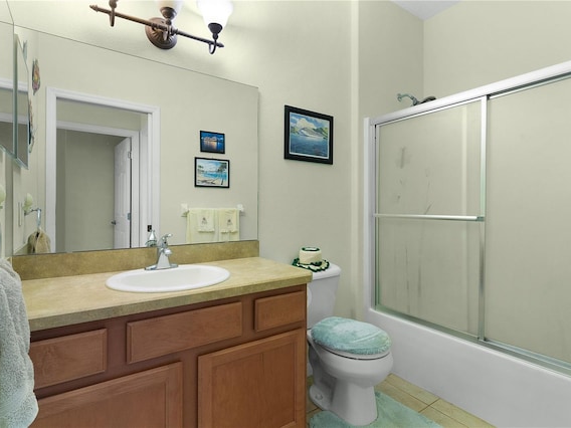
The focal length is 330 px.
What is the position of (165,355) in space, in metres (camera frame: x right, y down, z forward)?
(-0.41, 0.48, 1.12)

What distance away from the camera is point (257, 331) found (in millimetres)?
1317

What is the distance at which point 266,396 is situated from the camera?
1.34m

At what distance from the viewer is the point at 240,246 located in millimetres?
1872

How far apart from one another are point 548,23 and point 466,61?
520mm

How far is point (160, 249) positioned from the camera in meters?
1.55

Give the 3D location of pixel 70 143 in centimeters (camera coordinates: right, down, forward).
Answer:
(-93, -31, 142)

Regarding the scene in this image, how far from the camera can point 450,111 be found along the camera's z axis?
195cm

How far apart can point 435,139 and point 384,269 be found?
949 mm

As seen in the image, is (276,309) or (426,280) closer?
(276,309)

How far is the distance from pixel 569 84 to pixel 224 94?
169 centimetres

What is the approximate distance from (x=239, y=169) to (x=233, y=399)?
1.14 m

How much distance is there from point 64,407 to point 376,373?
1.25m

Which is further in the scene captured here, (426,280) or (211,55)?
(426,280)

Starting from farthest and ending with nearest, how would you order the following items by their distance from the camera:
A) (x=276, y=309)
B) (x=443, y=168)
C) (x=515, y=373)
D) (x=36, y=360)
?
(x=443, y=168) → (x=515, y=373) → (x=276, y=309) → (x=36, y=360)

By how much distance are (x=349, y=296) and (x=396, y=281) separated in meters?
0.36

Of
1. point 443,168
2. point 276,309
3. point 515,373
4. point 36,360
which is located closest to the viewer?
point 36,360

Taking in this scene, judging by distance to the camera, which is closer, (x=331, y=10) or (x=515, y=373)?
(x=515, y=373)

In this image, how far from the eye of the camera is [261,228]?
6.49ft

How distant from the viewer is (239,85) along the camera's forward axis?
1.85m

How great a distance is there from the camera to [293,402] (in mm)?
1422

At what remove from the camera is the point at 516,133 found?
1.72 metres

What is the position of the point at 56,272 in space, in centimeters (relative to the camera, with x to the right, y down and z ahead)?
(-97, 25, 140)
